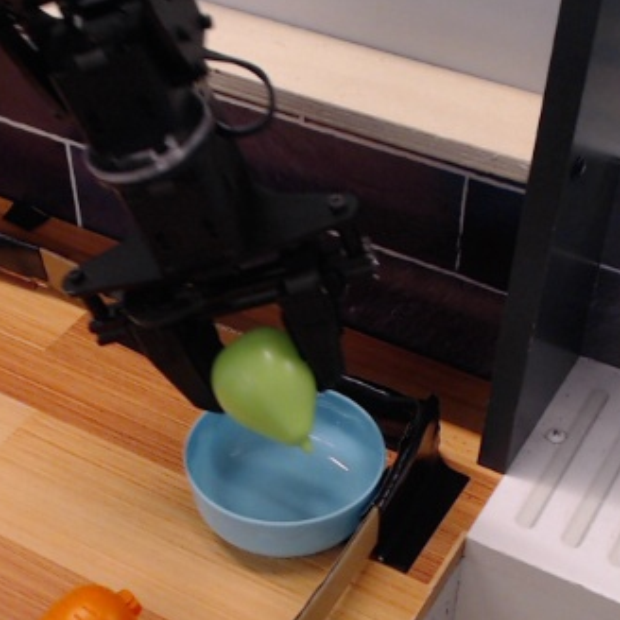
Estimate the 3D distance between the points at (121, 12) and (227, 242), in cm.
7.5
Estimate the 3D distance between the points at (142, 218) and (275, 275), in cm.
5.1
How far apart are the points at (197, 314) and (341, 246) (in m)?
0.057
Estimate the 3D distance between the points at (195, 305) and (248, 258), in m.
0.033
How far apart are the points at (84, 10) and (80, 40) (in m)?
0.017
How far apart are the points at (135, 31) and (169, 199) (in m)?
0.052
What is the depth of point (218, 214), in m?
0.353
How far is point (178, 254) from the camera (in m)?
0.364
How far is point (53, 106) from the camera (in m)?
0.333
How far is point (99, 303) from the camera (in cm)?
39.5
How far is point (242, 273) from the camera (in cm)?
38.9
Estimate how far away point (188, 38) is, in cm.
32.6
